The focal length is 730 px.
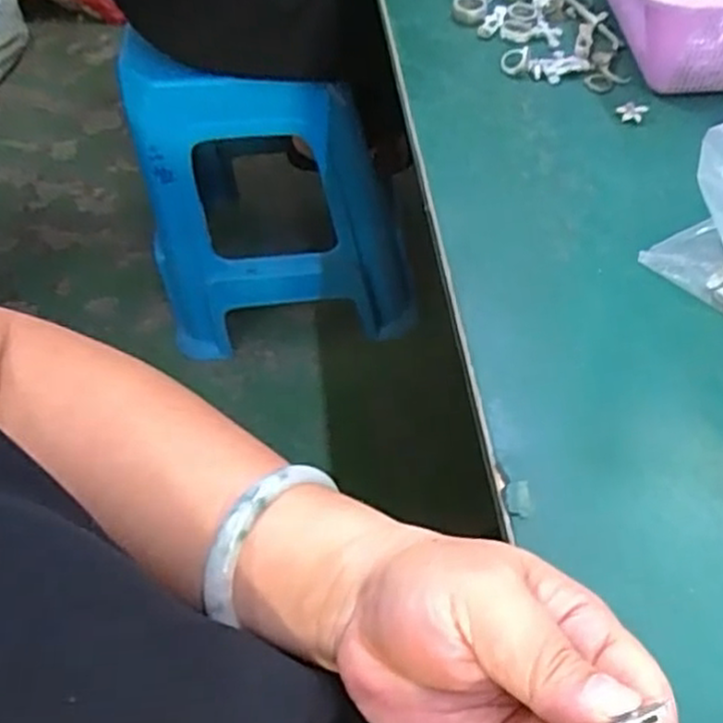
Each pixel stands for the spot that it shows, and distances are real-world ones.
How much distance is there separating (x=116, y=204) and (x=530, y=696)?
156.0 centimetres

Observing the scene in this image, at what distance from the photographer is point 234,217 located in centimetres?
152.4

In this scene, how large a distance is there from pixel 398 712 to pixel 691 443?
185 mm

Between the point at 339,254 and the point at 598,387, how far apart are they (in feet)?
2.854

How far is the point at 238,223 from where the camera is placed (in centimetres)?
152.7

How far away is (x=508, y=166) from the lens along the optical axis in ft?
1.489

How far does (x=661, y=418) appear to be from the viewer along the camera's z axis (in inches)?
13.05

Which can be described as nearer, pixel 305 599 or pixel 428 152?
pixel 305 599

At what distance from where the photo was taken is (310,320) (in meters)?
1.289

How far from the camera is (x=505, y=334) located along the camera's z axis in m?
0.370

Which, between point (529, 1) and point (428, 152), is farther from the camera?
point (529, 1)

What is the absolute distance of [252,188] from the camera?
149.1cm

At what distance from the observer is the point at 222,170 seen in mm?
1498

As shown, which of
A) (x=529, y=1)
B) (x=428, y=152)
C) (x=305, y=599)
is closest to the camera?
(x=305, y=599)

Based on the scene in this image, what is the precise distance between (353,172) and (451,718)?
0.990 m

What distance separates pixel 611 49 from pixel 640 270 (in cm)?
23.2

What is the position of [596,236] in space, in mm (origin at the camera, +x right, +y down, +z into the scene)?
(136, -72, 408)

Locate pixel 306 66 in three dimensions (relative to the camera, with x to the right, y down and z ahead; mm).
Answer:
(-60, -376, 990)

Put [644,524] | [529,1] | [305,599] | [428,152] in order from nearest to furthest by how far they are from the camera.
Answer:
1. [305,599]
2. [644,524]
3. [428,152]
4. [529,1]

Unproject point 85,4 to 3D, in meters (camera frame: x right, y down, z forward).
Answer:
(-0.624, -0.843, 1.954)

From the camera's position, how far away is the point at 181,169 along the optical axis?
1104 millimetres

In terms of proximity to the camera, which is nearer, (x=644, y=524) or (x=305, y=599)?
(x=305, y=599)

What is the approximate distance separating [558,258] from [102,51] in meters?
1.790
